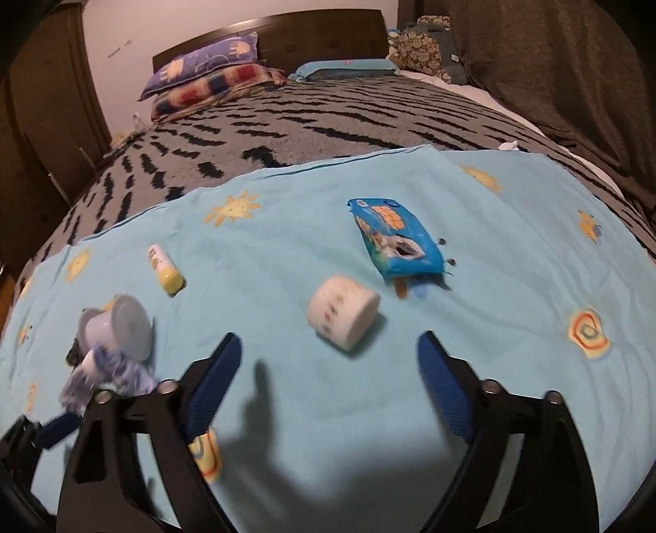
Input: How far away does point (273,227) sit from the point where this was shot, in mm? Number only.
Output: 212
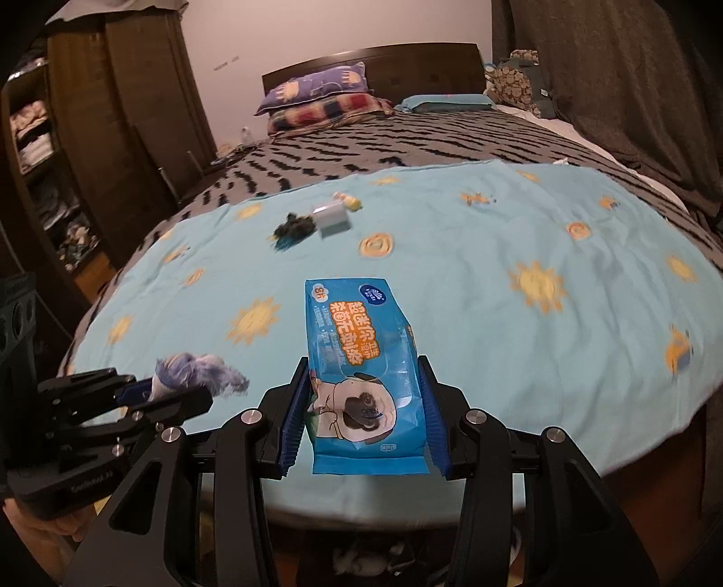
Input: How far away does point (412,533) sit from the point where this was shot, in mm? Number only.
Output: 146
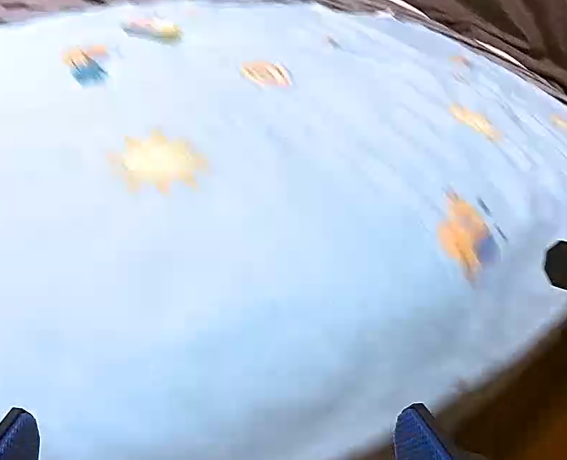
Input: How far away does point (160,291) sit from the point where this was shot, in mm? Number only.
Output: 170
